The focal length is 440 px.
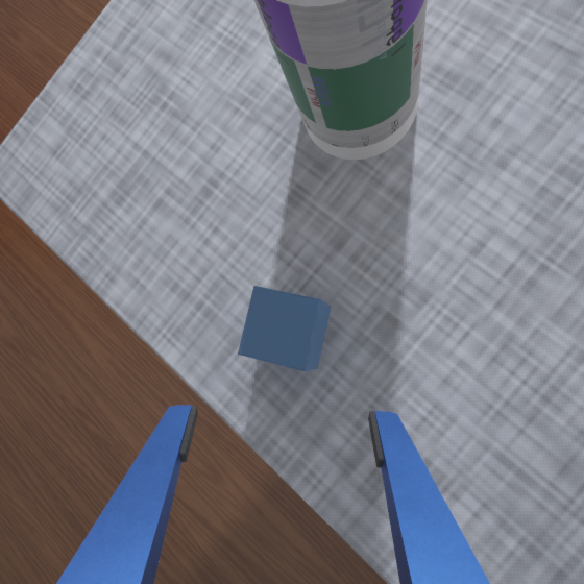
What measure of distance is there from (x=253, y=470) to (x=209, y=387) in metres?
0.659

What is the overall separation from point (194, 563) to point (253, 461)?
0.227 m

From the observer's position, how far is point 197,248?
0.265 meters

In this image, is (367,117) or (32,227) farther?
(32,227)

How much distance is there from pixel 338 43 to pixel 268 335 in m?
0.125

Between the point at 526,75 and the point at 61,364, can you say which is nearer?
the point at 526,75

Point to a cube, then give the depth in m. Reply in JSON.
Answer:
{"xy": [285, 329], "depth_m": 0.210}

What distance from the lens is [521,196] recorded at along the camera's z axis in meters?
0.226

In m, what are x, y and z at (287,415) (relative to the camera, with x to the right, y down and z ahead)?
(-0.003, 0.067, 0.239)

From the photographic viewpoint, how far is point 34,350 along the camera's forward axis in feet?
3.255

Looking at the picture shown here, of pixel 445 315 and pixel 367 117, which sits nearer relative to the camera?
pixel 367 117

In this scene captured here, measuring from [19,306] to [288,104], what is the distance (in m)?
0.992

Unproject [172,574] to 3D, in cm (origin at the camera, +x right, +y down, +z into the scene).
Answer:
(-23.1, 54.7, 85.3)

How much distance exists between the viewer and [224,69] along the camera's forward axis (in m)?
0.277

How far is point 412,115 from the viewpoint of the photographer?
9.24 inches

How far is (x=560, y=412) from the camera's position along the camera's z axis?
0.209 m

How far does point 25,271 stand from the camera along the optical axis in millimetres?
1027

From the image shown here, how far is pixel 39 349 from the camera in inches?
38.97
